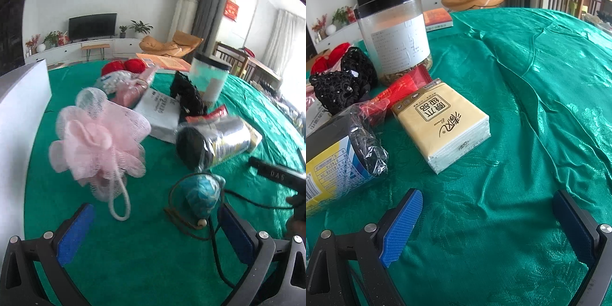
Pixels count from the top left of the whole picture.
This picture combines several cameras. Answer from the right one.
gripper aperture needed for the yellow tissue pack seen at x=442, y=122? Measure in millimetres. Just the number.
51
